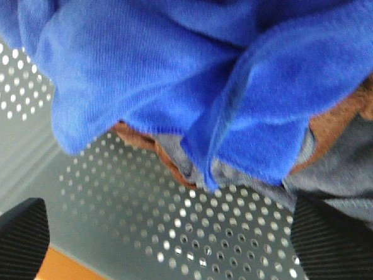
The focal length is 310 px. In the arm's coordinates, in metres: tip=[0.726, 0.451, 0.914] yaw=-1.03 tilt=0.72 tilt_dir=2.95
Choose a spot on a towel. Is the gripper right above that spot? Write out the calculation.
Towel: pixel (178, 75)
Going straight down, the gripper lands at: (206, 161)
Gap right in the image ~ -0.034 m
Gap up in the image ~ 0.012 m
Image right, in the arm's axes = (cos(yaw), sin(yaw)) = (cos(-1.03), sin(-1.03)) = (0.515, -0.857)
Image up, in the arm's axes = (-sin(yaw), cos(yaw)) = (0.857, 0.515)
Move = gap right * image right + gap up * image up = -0.034 * (0.515, -0.857) + 0.012 * (0.857, 0.515) = (-0.007, 0.035) m
New position = tip + move = (0.726, 0.451) + (-0.007, 0.035) = (0.719, 0.486) m
Distance to move = sqrt((-0.007)**2 + 0.035**2) = 0.036 m
Lined up (within 0.02 m)? 0.036 >= 0.02, so no
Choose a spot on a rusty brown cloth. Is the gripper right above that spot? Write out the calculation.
Rusty brown cloth: pixel (342, 120)
Going straight down, the gripper lands at: (206, 161)
Gap right in the image ~ 0.051 m
Gap up in the image ~ -0.019 m, ignoring height (the point only appears above the landing spot because of the viewpoint)
Image right, in the arm's axes = (cos(yaw), sin(yaw)) = (cos(-1.03), sin(-1.03)) = (0.515, -0.857)
Image up, in the arm's axes = (-sin(yaw), cos(yaw)) = (0.857, 0.515)
Move = gap right * image right + gap up * image up = 0.051 * (0.515, -0.857) + (-0.019) * (0.857, 0.515) = (0.010, -0.053) m
New position = tip + move = (0.726, 0.451) + (0.010, -0.053) = (0.736, 0.398) m
Distance to move = sqrt(0.010**2 + (-0.053)**2) = 0.054 m
Lined up (within 0.02 m)? 0.054 >= 0.02, so no
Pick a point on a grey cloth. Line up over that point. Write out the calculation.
Grey cloth: pixel (342, 176)
Going straight down, the gripper lands at: (206, 161)
Gap right in the image ~ 0.068 m
Gap up in the image ~ -0.055 m
Image right, in the arm's axes = (cos(yaw), sin(yaw)) = (cos(-1.03), sin(-1.03)) = (0.515, -0.857)
Image up, in the arm's axes = (-sin(yaw), cos(yaw)) = (0.857, 0.515)
Move = gap right * image right + gap up * image up = 0.068 * (0.515, -0.857) + (-0.055) * (0.857, 0.515) = (-0.012, -0.087) m
New position = tip + move = (0.726, 0.451) + (-0.012, -0.087) = (0.714, 0.364) m
Distance to move = sqrt((-0.012)**2 + (-0.087)**2) = 0.088 m
Already lined up (within 0.02 m)? 0.088 >= 0.02, so no
